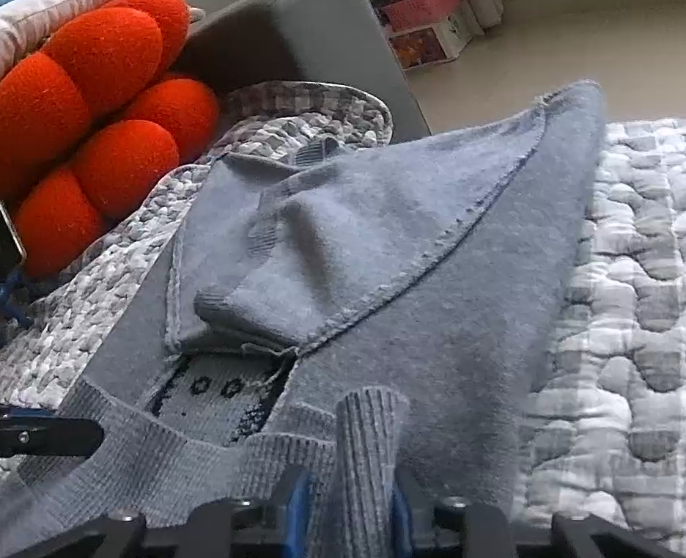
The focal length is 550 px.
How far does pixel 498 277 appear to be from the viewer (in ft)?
0.67

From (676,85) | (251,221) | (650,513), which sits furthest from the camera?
(676,85)

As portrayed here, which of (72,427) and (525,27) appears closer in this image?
(72,427)

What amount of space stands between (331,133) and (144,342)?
390mm

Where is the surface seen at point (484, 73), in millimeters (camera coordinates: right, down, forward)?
(438, -655, 1597)

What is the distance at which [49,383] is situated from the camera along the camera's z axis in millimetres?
351

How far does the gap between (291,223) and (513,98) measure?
4.152 feet

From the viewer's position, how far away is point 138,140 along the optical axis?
1.852 ft

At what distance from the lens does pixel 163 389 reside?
0.880 feet

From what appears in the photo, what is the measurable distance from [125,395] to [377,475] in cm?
20.0

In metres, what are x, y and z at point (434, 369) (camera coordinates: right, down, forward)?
(0.032, 0.031, 0.186)

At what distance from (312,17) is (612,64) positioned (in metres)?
1.08

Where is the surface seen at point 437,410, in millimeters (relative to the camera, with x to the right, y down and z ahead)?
(31, 42, 171)

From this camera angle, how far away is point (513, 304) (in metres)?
0.18

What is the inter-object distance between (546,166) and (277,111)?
466 millimetres

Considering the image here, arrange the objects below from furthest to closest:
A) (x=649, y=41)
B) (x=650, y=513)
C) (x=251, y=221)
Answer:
(x=649, y=41), (x=251, y=221), (x=650, y=513)

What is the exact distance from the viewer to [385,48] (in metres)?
0.73

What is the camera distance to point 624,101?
1.14 meters

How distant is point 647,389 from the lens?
0.501 feet

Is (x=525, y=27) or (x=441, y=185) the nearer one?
(x=441, y=185)

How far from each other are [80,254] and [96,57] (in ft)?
0.73

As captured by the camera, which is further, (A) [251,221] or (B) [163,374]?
(A) [251,221]

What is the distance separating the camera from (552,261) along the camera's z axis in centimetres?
19.7
